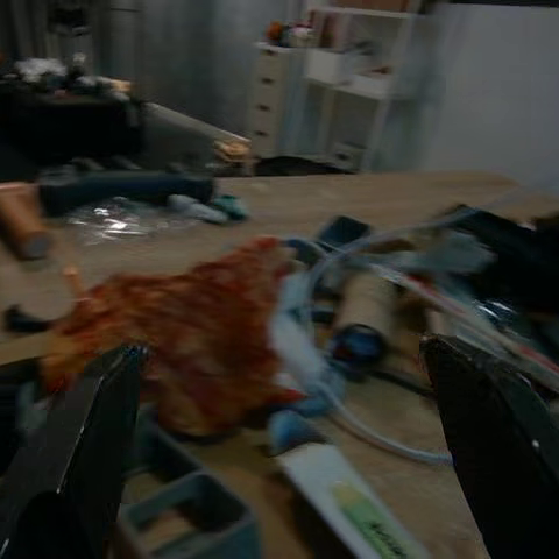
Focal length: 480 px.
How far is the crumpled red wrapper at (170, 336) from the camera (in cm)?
29.7
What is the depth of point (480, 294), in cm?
38.8
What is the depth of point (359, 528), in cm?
20.4
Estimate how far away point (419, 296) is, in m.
0.33
